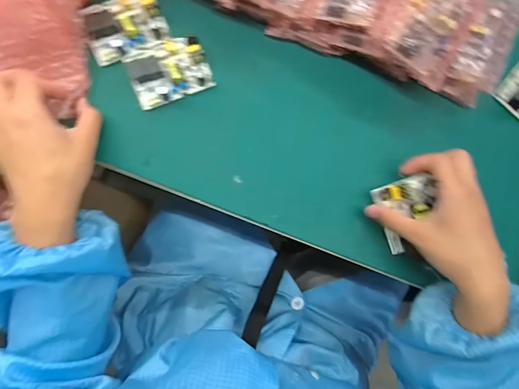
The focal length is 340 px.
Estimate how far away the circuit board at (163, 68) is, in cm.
35.6
